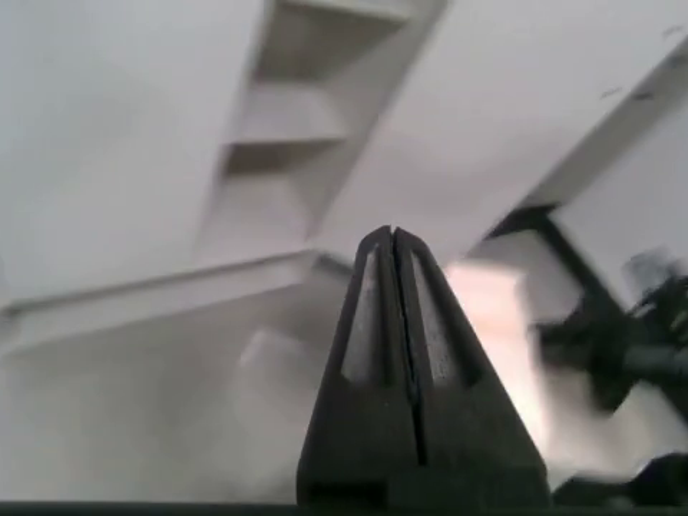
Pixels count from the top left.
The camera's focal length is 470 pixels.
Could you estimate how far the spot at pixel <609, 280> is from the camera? about 54.1 in
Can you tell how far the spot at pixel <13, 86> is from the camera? about 11.9 in
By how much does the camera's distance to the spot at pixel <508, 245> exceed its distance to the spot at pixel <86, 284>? about 35.3 in
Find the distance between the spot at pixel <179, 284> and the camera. about 22.6 in
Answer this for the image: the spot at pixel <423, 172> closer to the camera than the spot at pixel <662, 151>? yes
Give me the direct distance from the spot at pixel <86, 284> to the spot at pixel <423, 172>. about 16.0 in
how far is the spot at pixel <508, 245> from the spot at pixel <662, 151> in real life about 18.9 in
